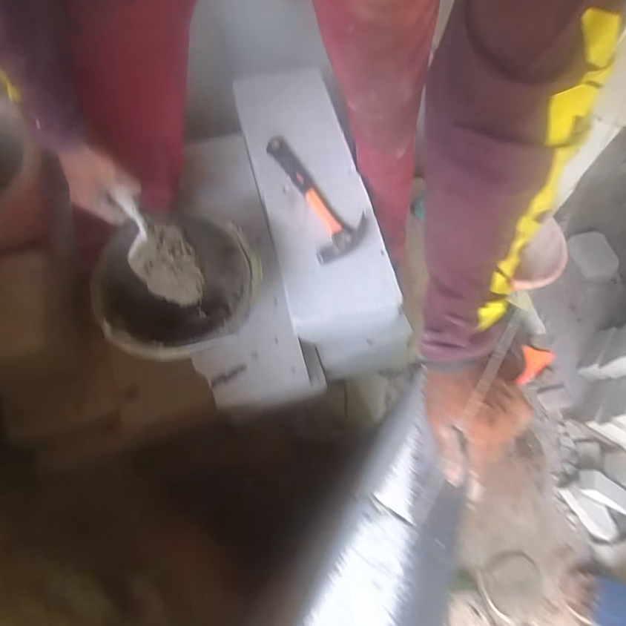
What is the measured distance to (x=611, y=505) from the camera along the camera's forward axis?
5.120ft

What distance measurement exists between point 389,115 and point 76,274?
67.0cm

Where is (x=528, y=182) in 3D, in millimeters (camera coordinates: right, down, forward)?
(150, -91, 294)

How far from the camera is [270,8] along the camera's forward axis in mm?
1295

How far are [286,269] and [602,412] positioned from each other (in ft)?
4.994

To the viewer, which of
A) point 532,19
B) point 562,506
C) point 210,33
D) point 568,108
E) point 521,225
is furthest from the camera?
point 562,506

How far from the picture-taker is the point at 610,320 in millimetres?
2017

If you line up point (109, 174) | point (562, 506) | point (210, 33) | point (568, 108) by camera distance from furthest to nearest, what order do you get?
point (562, 506) → point (210, 33) → point (109, 174) → point (568, 108)

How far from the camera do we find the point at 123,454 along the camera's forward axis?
854 millimetres

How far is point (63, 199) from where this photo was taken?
85.9cm

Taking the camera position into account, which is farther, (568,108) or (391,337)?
(391,337)

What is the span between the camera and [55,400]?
789mm

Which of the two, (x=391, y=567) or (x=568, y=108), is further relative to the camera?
(x=391, y=567)

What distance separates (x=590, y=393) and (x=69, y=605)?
73.68 inches

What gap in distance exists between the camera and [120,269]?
0.670 meters

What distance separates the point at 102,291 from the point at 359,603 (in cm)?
53.7

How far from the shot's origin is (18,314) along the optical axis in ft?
2.419

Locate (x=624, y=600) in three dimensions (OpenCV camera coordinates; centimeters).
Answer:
(99.9, 92.3, 136.1)

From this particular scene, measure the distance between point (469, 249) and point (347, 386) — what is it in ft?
4.419

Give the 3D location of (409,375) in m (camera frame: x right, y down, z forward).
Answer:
(0.407, 0.266, 1.798)

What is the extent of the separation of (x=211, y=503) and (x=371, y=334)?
495mm

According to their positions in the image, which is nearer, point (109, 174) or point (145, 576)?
point (109, 174)

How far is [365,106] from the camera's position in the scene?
671mm
